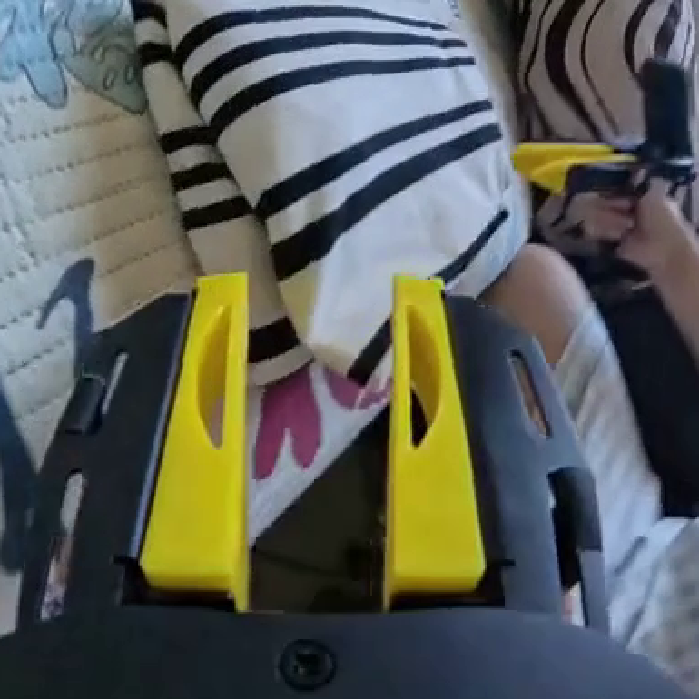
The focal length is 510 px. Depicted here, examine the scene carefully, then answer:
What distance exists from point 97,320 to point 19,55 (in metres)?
0.10

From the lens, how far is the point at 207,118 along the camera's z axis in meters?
0.17

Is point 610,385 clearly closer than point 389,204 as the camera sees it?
No

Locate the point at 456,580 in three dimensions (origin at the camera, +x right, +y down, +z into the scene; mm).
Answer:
(15, 32, 67)

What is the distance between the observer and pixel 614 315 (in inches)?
26.96

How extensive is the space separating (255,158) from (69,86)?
0.244ft

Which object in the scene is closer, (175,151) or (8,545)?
(8,545)

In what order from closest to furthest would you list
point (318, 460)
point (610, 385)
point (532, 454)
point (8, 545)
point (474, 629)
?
point (474, 629) < point (532, 454) < point (8, 545) < point (318, 460) < point (610, 385)

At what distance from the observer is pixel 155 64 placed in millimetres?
165

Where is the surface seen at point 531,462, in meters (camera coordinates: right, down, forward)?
(0.030, 0.019, 0.081)

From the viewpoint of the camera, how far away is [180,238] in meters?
0.19

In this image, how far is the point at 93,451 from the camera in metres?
0.08

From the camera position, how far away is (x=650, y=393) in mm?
637

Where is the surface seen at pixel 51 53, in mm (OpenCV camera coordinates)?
(-106, -101, 140)

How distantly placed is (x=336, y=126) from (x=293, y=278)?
6.9 centimetres

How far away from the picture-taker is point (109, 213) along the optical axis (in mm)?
165

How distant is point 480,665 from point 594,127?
0.74 meters

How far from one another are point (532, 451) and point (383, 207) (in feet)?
0.51

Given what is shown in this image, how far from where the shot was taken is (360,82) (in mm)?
213

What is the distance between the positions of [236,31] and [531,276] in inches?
17.75

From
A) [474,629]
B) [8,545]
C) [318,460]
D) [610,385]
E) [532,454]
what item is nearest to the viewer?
[474,629]

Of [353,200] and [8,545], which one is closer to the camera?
[8,545]

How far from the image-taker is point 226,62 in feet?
0.53
